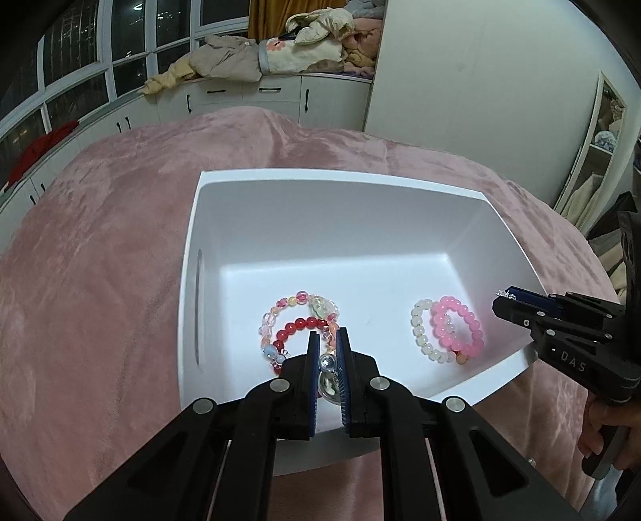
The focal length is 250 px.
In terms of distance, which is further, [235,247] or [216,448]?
[235,247]

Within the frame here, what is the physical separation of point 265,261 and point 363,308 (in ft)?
0.347

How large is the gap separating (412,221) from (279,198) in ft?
0.450

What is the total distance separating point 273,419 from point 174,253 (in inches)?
8.31

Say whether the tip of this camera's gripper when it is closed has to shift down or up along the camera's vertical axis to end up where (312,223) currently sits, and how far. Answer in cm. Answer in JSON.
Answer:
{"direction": "up", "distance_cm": 8.0}

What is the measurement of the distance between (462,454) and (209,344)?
15.0 cm

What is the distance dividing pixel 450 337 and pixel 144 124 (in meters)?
1.934

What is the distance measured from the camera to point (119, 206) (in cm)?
22.1

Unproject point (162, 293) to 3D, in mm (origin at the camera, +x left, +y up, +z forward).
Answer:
(148, -16, 193)

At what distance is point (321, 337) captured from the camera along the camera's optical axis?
208 millimetres

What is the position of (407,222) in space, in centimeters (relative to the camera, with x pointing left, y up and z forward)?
(-8.5, 5.4, 23.4)

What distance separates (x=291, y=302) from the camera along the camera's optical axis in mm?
222

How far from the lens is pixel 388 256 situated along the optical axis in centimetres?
27.4

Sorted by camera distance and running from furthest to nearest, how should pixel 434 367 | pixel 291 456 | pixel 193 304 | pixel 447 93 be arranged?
pixel 447 93 → pixel 434 367 → pixel 193 304 → pixel 291 456

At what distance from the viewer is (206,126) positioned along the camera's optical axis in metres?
0.361

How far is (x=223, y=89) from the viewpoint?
107.1 cm

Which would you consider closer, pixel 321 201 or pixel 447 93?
pixel 321 201

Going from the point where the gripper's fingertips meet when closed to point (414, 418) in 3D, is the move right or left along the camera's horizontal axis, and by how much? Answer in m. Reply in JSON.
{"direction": "right", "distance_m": 0.027}

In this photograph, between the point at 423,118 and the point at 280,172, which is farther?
the point at 423,118

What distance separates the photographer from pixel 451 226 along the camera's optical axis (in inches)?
10.05

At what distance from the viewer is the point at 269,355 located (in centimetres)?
18.8

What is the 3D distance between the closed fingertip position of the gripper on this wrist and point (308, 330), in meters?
0.082

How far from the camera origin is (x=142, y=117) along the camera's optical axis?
1050mm

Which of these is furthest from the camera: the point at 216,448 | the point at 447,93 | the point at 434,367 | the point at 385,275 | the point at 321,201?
the point at 447,93

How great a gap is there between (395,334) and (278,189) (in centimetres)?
16.7

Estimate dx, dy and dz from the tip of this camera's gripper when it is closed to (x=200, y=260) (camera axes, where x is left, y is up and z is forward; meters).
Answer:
(0.079, 0.045, 0.016)

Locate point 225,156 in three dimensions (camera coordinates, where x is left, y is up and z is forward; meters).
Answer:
(0.148, 0.182, 0.322)
